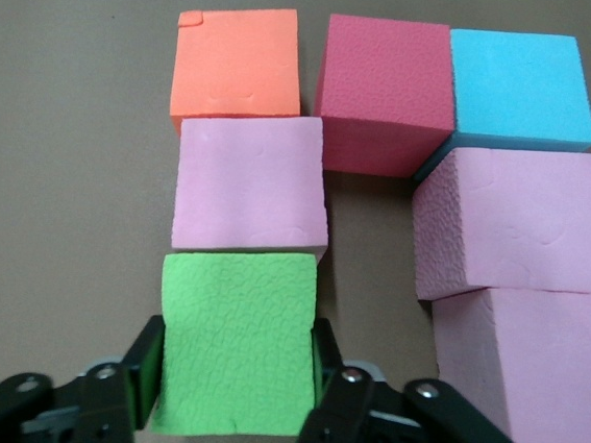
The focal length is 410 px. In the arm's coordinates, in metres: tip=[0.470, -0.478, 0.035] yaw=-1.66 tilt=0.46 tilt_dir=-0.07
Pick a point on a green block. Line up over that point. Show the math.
Green block: pixel (236, 343)
Going straight down, the gripper lands at: (239, 350)
Gap right in the picture ≈ 0.001 m
Gap up in the picture ≈ 0.002 m
Picture right, in the arm's axes = (cos(yaw), sin(yaw)) = (cos(-1.66), sin(-1.66)) = (-0.089, -0.996)
Picture up, in the arm's axes = (-sin(yaw), cos(yaw)) = (0.996, -0.089)
Move = gap right * picture right + gap up * picture up = 0.001 * (-0.089, -0.996) + 0.002 * (0.996, -0.089) = (0.002, -0.001) m
Target = tip + move = (0.470, -0.478) + (0.002, -0.001) = (0.472, -0.479) m
Length of the move = sqrt(0.002^2 + (-0.001)^2) = 0.002 m
Lined up before moving (within 0.02 m)? 0.002 < 0.02, so yes
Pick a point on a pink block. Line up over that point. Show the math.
Pink block: pixel (248, 181)
Going straight down, the gripper lands at: (239, 350)
Gap right in the picture ≈ 0.005 m
Gap up in the picture ≈ 0.066 m
Picture right, in the arm's axes = (cos(yaw), sin(yaw)) = (cos(-1.66), sin(-1.66)) = (-0.089, -0.996)
Picture up, in the arm's axes = (-sin(yaw), cos(yaw)) = (0.996, -0.089)
Move = gap right * picture right + gap up * picture up = 0.005 * (-0.089, -0.996) + 0.066 * (0.996, -0.089) = (0.065, -0.011) m
Target = tip + move = (0.470, -0.478) + (0.065, -0.011) = (0.535, -0.489) m
Length of the move = sqrt(0.065^2 + (-0.011)^2) = 0.066 m
Lined up before moving (within 0.02 m)? 0.066 >= 0.02, so no
